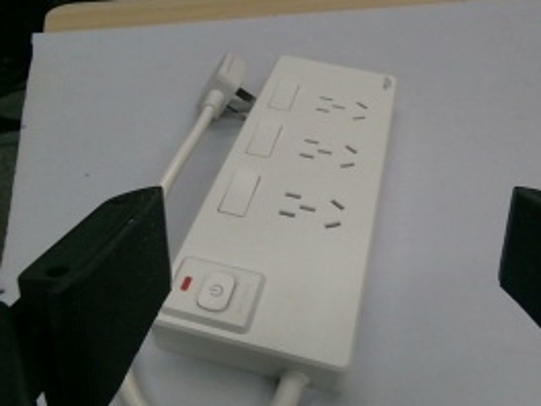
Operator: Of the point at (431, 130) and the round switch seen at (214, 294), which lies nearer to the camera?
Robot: Going with the round switch seen at (214, 294).
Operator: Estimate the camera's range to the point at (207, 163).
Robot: 27.6 cm from the camera.
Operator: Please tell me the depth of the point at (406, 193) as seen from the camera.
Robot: About 26.1 cm from the camera.
